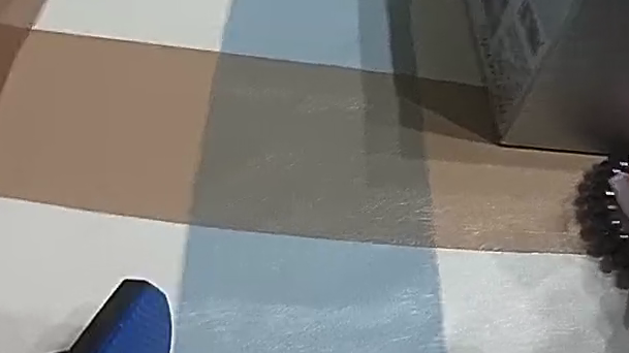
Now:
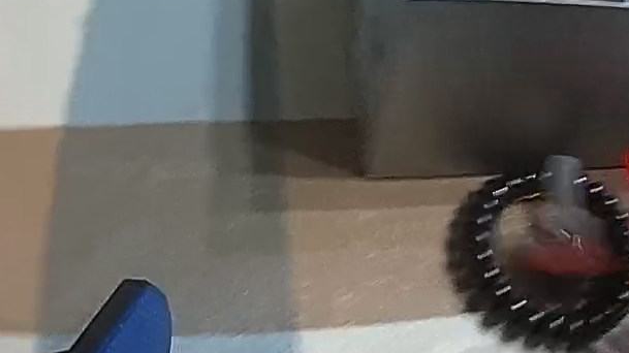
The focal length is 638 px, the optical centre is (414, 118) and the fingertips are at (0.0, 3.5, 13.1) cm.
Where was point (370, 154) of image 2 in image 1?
[506, 115]
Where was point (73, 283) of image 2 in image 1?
[224, 188]
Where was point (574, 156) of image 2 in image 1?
out of view
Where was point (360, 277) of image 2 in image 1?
[492, 214]
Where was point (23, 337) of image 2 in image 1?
[174, 224]
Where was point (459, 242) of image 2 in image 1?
[586, 198]
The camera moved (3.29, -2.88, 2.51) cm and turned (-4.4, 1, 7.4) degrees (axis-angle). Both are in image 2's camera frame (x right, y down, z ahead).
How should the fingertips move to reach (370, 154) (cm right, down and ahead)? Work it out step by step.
In image 1: (506, 115)
Lens distortion: small
Corrected for the turn = (506, 115) rotated by (4.4, -1, -7.4) degrees = (491, 55)
Disparity in x = 491 - 370 = 121 px
Pixels from centre = 491 - 414 = 77 px
Depth = (focal length * move right - pixels from centre * move ahead) / disparity = (638 * 3.29 - 77 * 2.51) / 121 = (2099.02 - 193.27) / 121 = 1905.75 / 121 = 15.8 cm
Right of the camera = (x - centre x) * depth / focal length = (370 - 414) * 15.8 / 638 = -1.1 cm
Down from the camera = (y - centre y) * depth / focal length = (154 - 118) * 15.8 / 638 = 0.9 cm
Offset = (right, down, depth) - fingertips = (-1.1, 0.9, 15.8) - (0.0, 3.5, 13.1) = (-1.1, -2.6, 2.7) cm
Would closing now pinch that exact spot? no
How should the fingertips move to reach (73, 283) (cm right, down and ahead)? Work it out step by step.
In image 1: (224, 188)
Lens distortion: too large to triangulate
Depth ~ 13.4 cm
Right of the camera ~ -8.2 cm
Down from the camera ~ 4.0 cm
Offset = (right, down, depth) - fingertips = (-8.2, 4.0, 13.4) - (0.0, 3.5, 13.1) = (-8.2, 0.5, 0.3) cm
Would closing now pinch that exact spot? no
